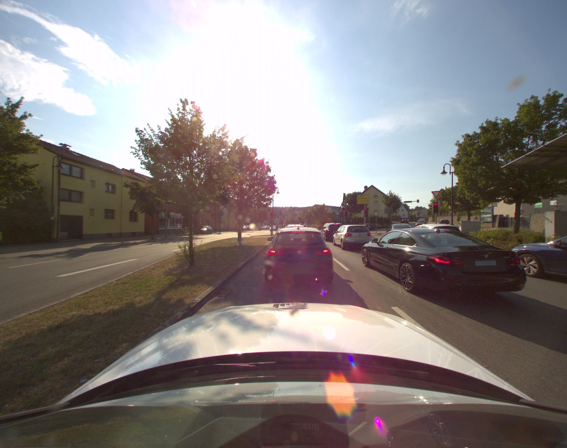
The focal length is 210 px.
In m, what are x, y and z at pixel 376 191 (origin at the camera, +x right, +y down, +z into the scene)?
(28.71, -9.95, 68.21)

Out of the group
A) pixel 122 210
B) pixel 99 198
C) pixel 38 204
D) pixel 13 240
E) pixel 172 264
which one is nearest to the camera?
pixel 172 264

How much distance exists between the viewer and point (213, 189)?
21.9 feet

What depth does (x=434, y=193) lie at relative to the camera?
22.1 metres

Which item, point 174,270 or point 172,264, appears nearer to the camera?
point 174,270

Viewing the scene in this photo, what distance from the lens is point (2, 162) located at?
10953 millimetres

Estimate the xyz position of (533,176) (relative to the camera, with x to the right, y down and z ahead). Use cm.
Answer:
(1371, -256, 1182)

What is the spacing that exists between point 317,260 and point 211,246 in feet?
36.4

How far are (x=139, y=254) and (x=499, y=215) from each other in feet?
162

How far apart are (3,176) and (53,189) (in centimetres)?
716

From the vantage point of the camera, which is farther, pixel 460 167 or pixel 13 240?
pixel 13 240

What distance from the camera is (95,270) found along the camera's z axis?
7.23 m

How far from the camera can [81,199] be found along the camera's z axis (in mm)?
19681

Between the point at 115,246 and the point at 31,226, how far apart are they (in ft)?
20.4

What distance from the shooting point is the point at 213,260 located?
826 cm

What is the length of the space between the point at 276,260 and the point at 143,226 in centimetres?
2969

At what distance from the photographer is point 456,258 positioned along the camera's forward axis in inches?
153

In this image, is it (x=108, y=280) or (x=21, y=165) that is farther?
(x=21, y=165)

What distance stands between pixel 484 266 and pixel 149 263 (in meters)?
10.2

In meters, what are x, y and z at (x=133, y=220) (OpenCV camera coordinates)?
(-19.45, -0.25, 26.83)

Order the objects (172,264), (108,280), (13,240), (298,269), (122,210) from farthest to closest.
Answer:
(122,210), (13,240), (172,264), (108,280), (298,269)

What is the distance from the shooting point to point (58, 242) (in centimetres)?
1723

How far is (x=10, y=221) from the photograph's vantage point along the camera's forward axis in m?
15.0
